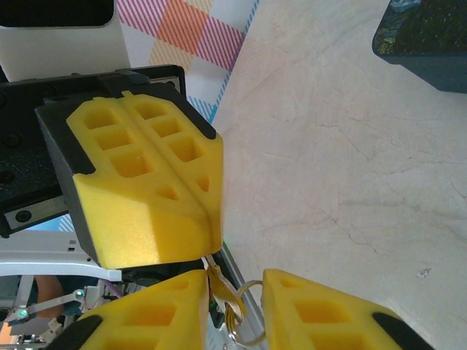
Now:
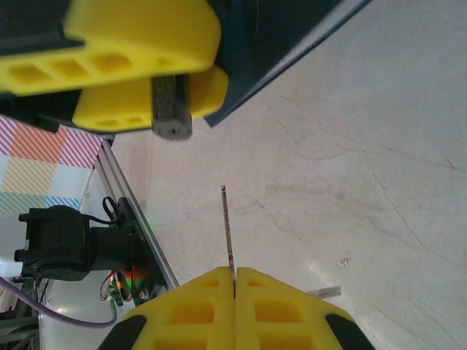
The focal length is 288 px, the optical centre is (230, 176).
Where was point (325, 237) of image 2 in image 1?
[402, 248]
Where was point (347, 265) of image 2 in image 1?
[428, 275]
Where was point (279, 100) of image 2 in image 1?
[349, 122]
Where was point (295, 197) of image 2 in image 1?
[368, 211]
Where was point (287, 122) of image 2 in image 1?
[358, 141]
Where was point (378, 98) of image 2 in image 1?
[451, 111]
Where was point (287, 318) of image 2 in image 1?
on the gripper
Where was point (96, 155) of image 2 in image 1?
hidden
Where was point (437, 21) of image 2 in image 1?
out of view
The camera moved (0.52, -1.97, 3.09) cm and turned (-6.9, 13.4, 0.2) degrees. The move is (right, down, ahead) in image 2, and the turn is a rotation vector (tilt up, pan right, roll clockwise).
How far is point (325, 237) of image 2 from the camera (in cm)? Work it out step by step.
In image 1: (402, 248)
Lens distortion: small
With the camera's turn undone = (402, 248) rotated by (6.9, -13.4, -0.2) degrees = (318, 206)
Disparity in y = 206 - 237 = -31 px
Pixels from centre = 206 - 176 = 30 px
Depth = (focal length · move down - pixels from centre · move ahead) / disparity = (288 · (-1.97) - 30 · 3.09) / (-31) = (-567.36 - 92.7) / (-31) = -660.06 / (-31) = 21.3 cm
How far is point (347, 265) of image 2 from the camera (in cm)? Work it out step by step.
In image 1: (428, 275)
Lens distortion: small
With the camera's turn undone = (428, 275) rotated by (6.9, -13.4, -0.2) degrees = (337, 228)
Disparity in y = 228 - 265 = -37 px
Pixels from centre = 228 - 176 = 52 px
Depth = (focal length · move down - pixels from centre · move ahead) / disparity = (288 · (-1.97) - 52 · 3.09) / (-37) = (-567.36 - 160.68) / (-37) = -728.04 / (-37) = 19.7 cm
